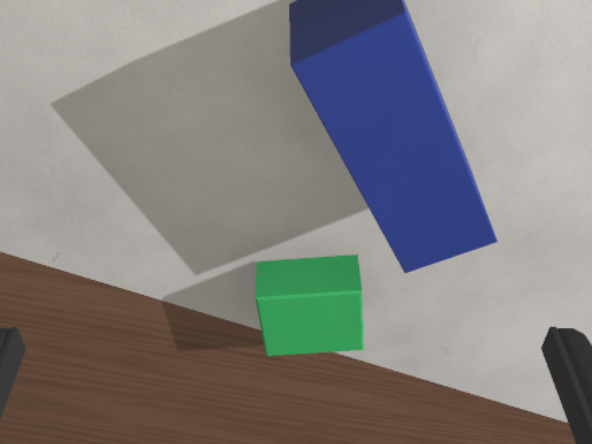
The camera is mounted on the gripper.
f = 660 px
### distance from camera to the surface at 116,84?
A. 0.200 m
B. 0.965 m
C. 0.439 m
A.

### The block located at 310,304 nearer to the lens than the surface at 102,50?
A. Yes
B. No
B.

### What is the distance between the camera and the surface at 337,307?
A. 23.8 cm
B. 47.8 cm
A.

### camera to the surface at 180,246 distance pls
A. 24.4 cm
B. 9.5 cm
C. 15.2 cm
A.

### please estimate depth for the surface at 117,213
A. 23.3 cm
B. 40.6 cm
A.

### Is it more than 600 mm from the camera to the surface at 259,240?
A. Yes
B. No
B.

